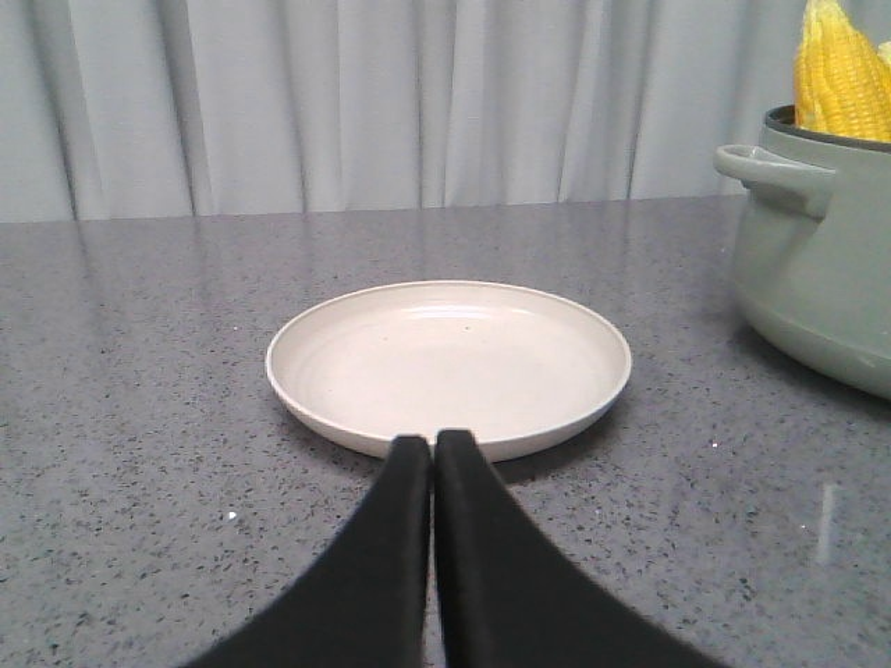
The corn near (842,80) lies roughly 38.8 centimeters from the fingertips.
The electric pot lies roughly 31.6 centimeters from the fingertips.
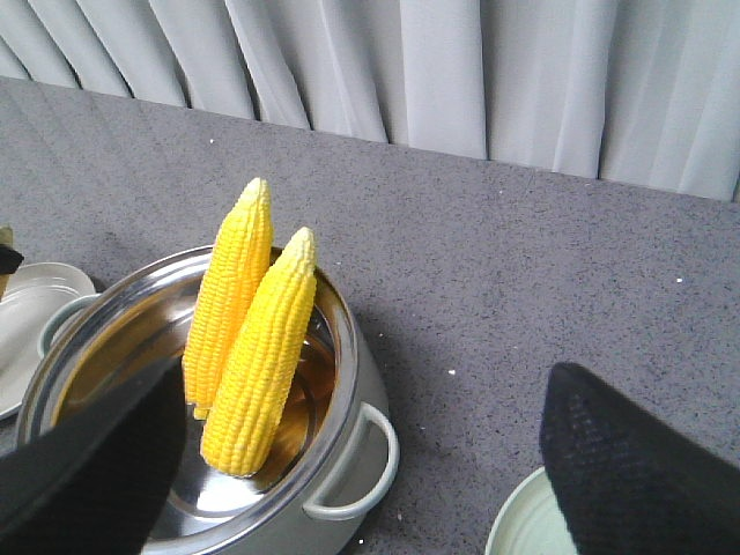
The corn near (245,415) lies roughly 30.5 centimeters from the fingertips.
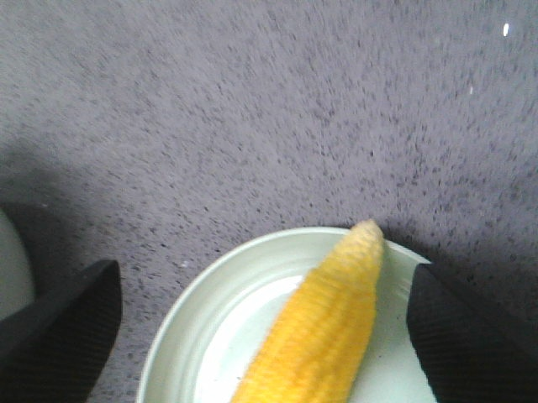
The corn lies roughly 9.0 centimeters from the fingertips.
